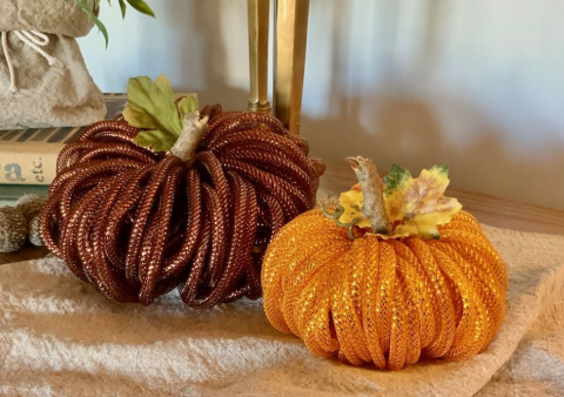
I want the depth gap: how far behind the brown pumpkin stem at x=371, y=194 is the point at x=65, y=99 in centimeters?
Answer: 32.3 centimeters
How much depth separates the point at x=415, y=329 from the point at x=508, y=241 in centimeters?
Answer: 22.7 centimeters
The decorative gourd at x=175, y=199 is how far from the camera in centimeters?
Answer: 65.1 centimeters
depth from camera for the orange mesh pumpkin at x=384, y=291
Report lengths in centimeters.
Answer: 53.6 centimeters
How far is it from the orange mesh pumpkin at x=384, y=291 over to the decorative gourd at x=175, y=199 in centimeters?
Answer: 18.7 centimeters
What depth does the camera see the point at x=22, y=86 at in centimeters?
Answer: 84.8 centimeters
